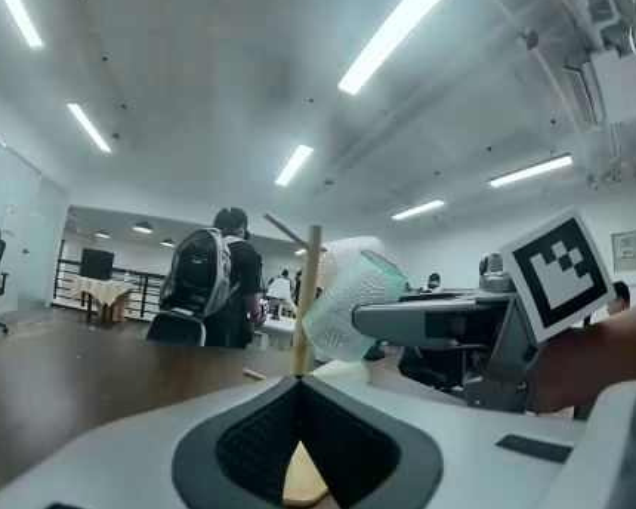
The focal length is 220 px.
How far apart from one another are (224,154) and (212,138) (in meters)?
0.461

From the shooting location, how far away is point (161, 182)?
3.891 metres

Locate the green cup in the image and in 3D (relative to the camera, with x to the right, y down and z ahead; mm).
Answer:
(349,296), at (29, 38, 200)

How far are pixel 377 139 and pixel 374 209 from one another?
2.492m

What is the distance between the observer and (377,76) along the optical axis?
2.351 m

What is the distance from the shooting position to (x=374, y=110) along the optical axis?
289.8 cm

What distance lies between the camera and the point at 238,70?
2366 mm

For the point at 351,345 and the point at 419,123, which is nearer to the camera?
the point at 351,345

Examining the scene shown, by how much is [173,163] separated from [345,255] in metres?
5.159

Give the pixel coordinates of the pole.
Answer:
(311, 296)

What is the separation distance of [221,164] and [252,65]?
2.461 meters

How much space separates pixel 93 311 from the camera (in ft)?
9.023

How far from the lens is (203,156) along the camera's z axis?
4.078 m

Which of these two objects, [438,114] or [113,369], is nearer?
[113,369]

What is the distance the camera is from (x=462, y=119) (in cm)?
262.8

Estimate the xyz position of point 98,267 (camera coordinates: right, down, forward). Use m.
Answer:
(-3.460, 0.147, 2.582)

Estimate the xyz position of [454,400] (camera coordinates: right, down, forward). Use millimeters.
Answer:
(409, 414, 532)

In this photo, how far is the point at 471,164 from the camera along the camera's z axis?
3475mm

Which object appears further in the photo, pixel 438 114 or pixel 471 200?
pixel 471 200
